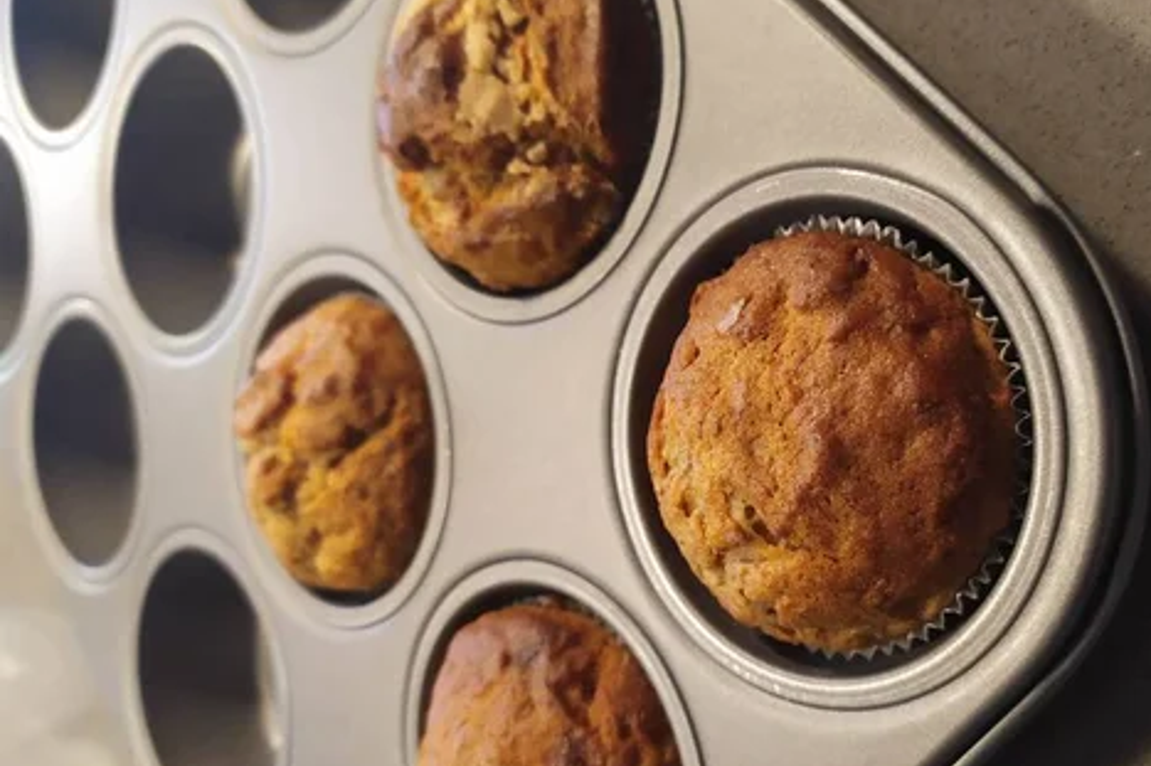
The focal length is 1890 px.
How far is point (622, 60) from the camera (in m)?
0.29
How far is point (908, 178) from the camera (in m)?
0.26
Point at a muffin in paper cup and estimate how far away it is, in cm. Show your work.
Location: (841, 439)
Opposite edges: (826, 217), (856, 661)
Apparent span = sqrt((856 - 826)^2 + (661 - 217)^2) = 445 px
Physical span: about 6.1 cm
Depth = focal length * physical span / apparent span = 1890 * 6.1 / 445 = 25.9 cm
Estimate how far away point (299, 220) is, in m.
0.34
